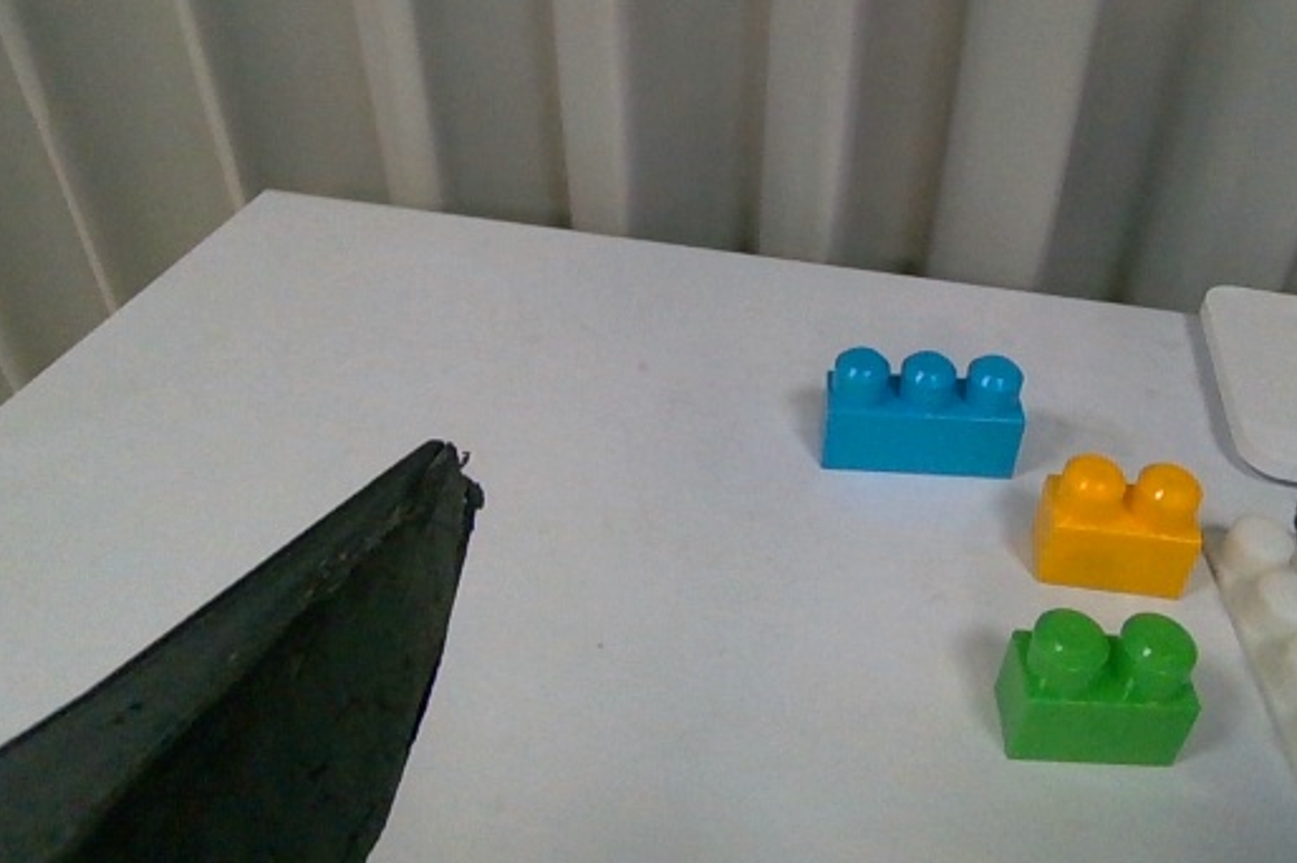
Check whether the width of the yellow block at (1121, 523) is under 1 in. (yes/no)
no

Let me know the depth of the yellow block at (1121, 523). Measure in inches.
~17.1 in

